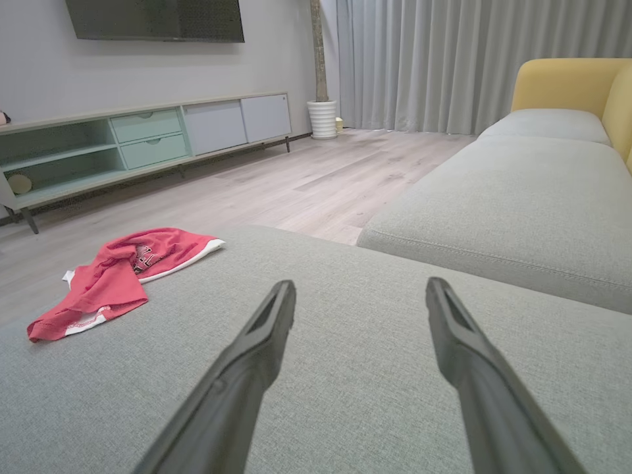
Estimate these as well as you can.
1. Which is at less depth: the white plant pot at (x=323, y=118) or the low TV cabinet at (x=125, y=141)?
The low TV cabinet is closer.
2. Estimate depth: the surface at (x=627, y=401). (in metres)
The surface at (x=627, y=401) sits about 0.208 m away.
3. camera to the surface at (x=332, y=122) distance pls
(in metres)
Close to 3.604 m.
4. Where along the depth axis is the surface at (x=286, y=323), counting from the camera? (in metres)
Maybe 0.096 m.
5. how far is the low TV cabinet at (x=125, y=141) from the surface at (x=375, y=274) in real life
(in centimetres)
Roughly 207.5 cm in a straight line.
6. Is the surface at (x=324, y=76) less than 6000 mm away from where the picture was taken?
Yes
